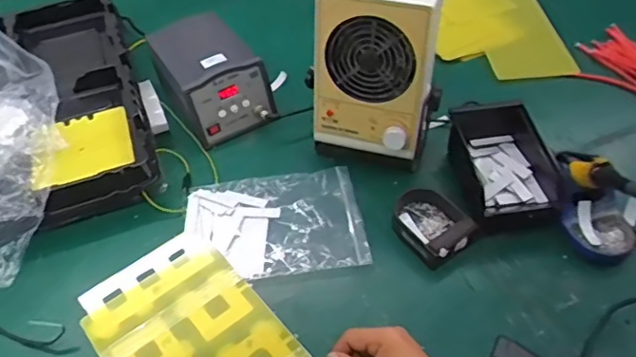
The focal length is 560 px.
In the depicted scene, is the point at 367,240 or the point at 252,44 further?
the point at 252,44

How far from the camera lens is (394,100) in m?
0.701

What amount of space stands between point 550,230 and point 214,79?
0.493 m

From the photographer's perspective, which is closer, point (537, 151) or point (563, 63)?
point (537, 151)

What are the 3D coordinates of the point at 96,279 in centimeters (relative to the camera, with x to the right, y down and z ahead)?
(-27.6, 12.6, 69.7)

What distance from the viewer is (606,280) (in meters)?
0.654

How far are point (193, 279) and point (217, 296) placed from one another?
0.099 feet

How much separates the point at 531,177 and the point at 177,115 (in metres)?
0.532

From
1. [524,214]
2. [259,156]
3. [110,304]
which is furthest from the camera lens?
[259,156]

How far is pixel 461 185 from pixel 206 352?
0.420m

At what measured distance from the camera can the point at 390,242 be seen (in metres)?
0.699

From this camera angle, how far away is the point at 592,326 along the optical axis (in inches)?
24.47

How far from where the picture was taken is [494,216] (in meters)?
0.689

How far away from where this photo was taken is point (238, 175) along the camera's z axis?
813 mm

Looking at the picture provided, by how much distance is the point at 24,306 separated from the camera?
67.0 centimetres

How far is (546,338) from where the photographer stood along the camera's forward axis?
62.2 cm

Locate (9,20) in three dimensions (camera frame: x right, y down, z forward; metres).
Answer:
(-0.521, -0.267, 0.946)

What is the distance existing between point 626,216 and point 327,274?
0.387 m

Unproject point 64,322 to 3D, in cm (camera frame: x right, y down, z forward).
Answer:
(-30.1, 17.1, 66.4)

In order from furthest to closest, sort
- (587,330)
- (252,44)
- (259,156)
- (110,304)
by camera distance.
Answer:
(252,44) → (259,156) → (587,330) → (110,304)

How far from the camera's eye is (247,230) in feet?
2.385

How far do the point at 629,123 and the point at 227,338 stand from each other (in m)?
0.692
